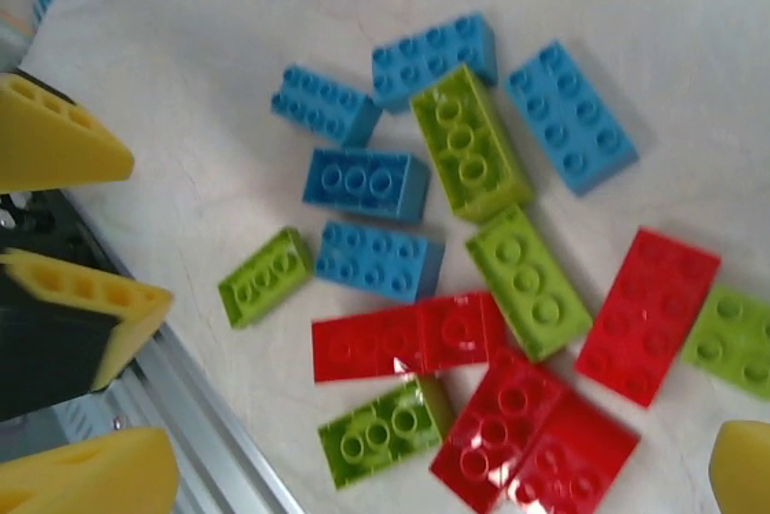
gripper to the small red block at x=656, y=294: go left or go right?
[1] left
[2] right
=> [2]
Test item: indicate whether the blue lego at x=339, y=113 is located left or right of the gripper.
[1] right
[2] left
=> [2]
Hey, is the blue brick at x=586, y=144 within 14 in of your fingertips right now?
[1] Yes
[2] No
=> [1]
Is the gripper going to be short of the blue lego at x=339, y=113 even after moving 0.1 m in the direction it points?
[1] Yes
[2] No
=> [1]
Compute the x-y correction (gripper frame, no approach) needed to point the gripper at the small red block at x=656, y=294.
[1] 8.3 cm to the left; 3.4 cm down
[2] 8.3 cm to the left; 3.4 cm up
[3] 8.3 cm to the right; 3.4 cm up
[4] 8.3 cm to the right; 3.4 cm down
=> [4]
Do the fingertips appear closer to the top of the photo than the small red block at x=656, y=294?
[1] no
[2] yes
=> [1]
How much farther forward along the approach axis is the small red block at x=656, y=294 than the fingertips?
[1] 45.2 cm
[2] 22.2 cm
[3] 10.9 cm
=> [3]
